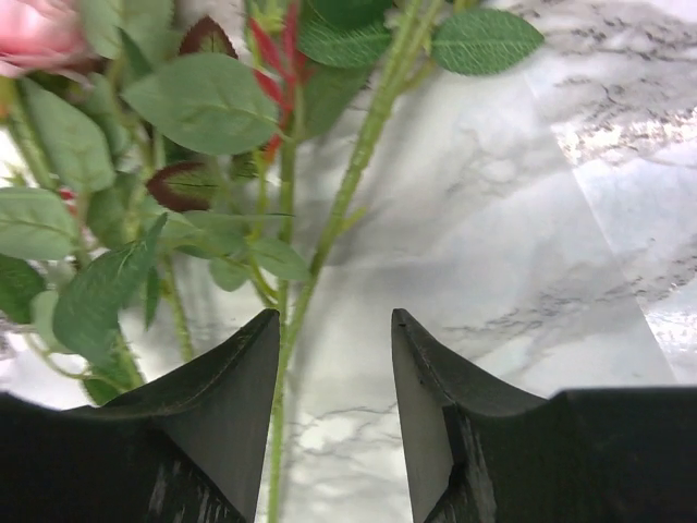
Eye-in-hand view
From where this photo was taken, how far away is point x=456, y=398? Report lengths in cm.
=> approximately 7.3 centimetres
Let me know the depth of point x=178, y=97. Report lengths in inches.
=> approximately 5.2 inches
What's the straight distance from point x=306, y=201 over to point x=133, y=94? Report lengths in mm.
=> approximately 74 millimetres
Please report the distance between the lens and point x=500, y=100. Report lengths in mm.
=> approximately 147 millimetres
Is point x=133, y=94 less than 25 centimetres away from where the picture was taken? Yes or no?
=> yes
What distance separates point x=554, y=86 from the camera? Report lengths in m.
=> approximately 0.141 metres
